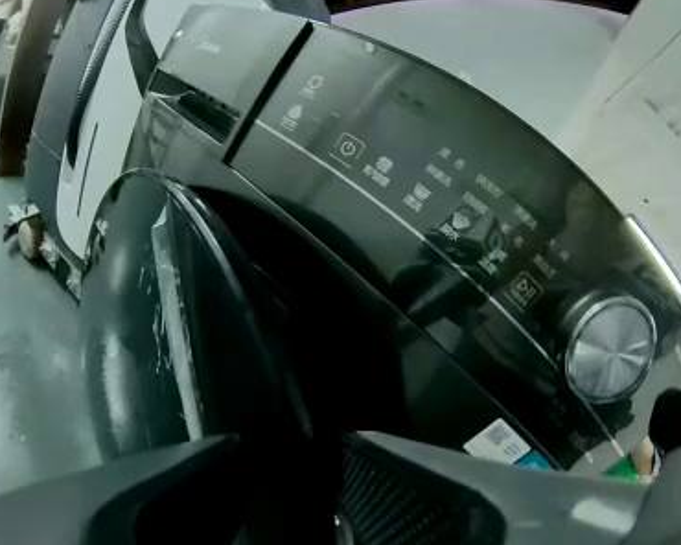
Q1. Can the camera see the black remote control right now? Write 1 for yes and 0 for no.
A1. 0

Q2. How far is it from point (431,317) over to the control panel at (431,173)? Report lengths in centimetres. Just the number.
A2. 8.3

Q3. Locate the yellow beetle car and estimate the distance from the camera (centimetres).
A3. yellow beetle car not found

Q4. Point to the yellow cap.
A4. no yellow cap in this image

Q5. Using depth, how far is point (100,87) from point (72,208)? Report lengths in centimetres. Just the number.
A5. 29.5

